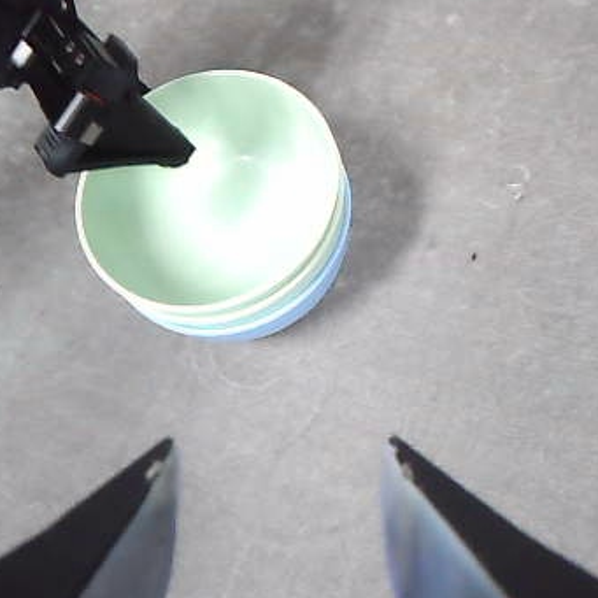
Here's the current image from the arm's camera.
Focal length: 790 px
The TCP must translate sideways to align with the top green bowl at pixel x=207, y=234, by 4.2 centimetres left.
The remaining forward travel before the fingers are even with the top green bowl is 32.5 centimetres.
